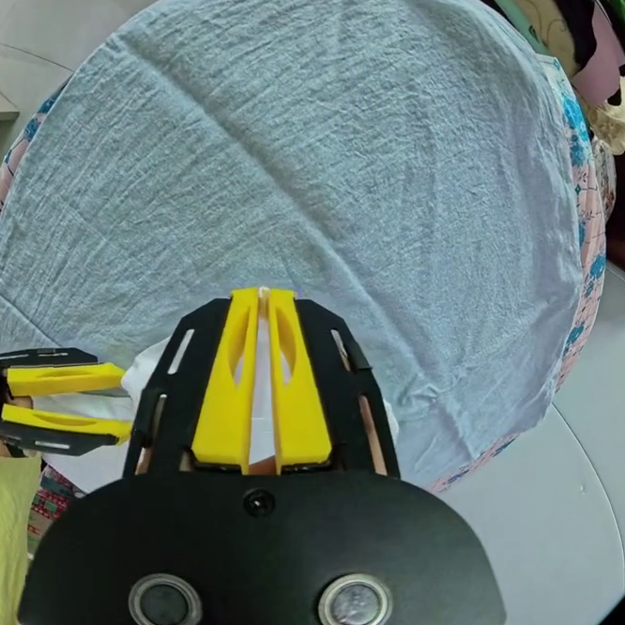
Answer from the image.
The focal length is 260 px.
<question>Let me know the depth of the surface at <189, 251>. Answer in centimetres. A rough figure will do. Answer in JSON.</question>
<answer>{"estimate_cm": 18}</answer>
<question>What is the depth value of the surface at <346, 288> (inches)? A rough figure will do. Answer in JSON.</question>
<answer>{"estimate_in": 9}</answer>
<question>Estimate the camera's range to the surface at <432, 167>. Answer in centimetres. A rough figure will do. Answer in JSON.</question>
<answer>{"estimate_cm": 18}</answer>
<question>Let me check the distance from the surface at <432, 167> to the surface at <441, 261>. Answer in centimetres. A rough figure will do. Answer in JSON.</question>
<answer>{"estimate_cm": 9}</answer>
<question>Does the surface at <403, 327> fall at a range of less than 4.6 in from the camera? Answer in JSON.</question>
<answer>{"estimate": false}</answer>
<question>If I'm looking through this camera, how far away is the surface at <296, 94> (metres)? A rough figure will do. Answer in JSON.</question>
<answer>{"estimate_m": 0.14}</answer>
